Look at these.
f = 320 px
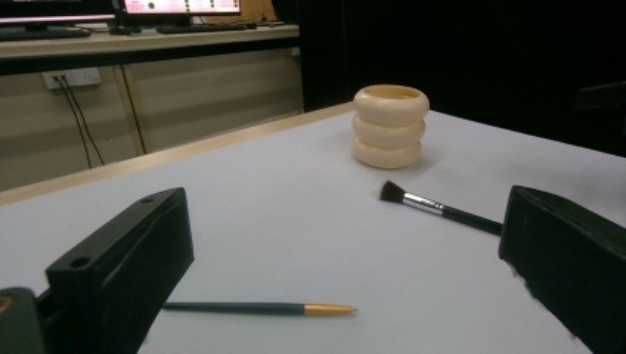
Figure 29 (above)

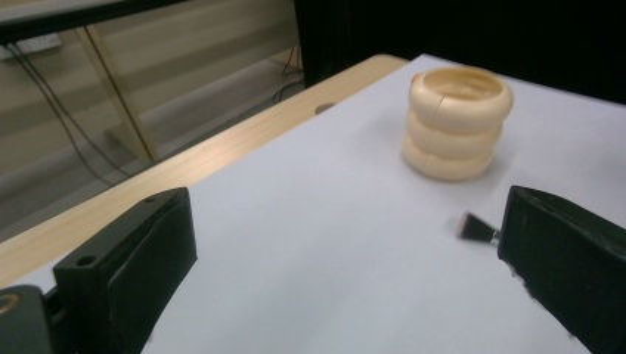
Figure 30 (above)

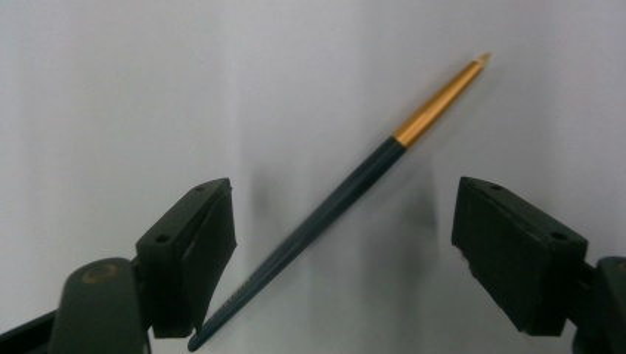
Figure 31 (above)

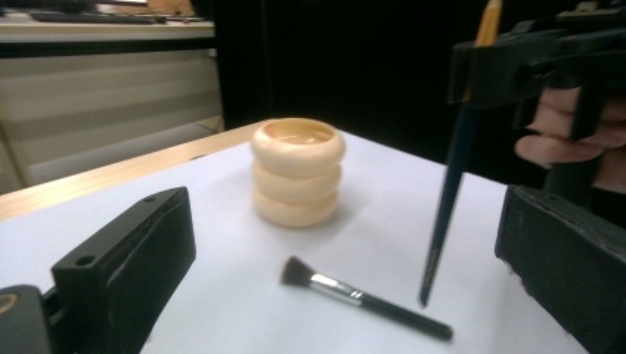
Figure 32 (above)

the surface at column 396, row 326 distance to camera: 10.1in.
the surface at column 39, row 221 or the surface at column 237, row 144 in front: The surface at column 39, row 221.
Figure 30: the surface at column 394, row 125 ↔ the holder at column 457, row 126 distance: 5.9in.
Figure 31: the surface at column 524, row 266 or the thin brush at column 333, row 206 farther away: The thin brush at column 333, row 206.
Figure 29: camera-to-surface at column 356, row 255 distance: 11.7in.
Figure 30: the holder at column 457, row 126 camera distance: 12.1in.
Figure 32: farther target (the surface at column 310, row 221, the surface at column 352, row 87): The surface at column 352, row 87.
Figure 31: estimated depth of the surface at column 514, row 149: 4.3in.
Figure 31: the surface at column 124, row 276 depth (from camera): 2.4in.
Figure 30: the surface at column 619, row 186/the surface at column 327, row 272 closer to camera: The surface at column 327, row 272.
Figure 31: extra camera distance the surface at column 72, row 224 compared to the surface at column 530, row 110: 0.8in.
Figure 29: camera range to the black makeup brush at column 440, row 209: 13.8in.
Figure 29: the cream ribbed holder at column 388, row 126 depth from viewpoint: 16.4in.
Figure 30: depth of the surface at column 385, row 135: 17.0in.
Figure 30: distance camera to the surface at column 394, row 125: 17.9in.
